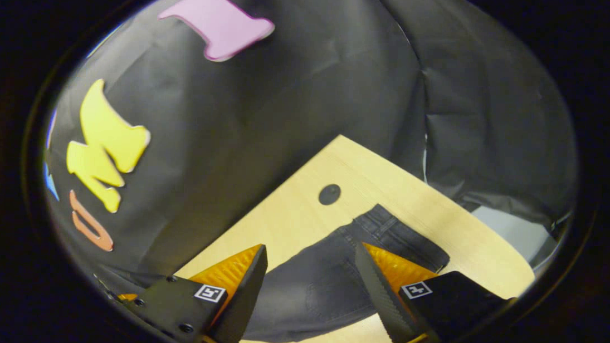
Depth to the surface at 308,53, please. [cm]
35.0 cm or so.
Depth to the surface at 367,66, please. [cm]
39.6 cm or so.
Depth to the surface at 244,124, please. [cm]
38.3 cm or so.
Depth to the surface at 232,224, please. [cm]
52.2 cm or so.
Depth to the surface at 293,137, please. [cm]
46.6 cm or so.
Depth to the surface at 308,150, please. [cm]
50.9 cm or so.
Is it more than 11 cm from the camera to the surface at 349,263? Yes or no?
Yes.
